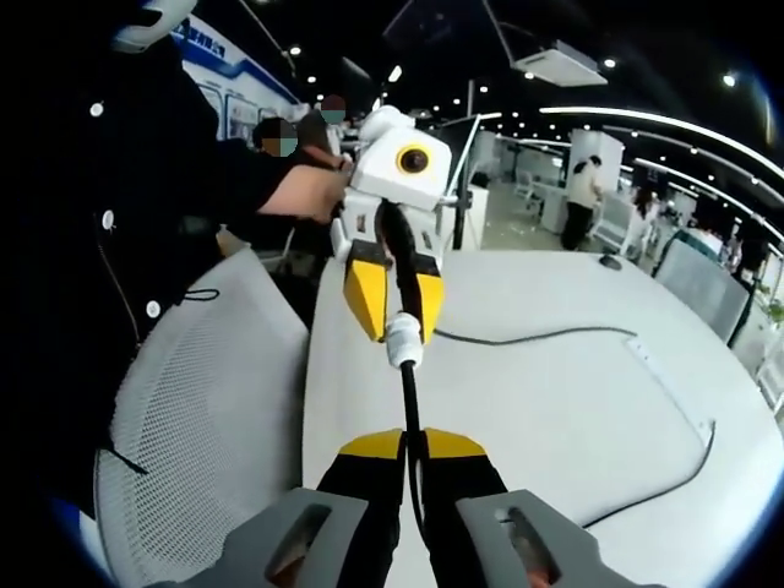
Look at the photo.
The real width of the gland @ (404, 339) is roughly 1.9 cm.
